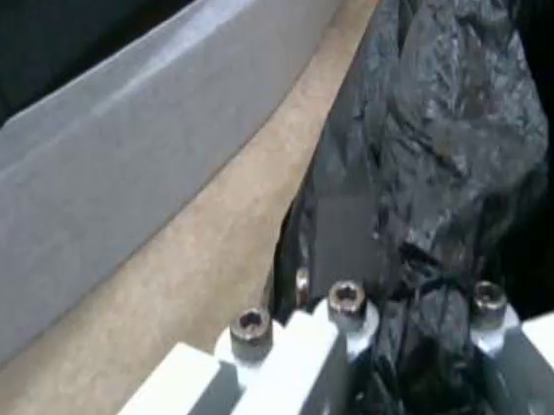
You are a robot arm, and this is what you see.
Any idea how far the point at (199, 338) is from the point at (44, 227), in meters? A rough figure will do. About 0.18 m
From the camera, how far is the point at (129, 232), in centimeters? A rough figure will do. About 60 cm
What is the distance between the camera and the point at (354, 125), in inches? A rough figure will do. About 5 in
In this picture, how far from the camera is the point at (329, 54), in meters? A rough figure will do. About 0.84 m
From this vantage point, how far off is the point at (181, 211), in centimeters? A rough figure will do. About 66 cm
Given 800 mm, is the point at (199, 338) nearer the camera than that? Yes
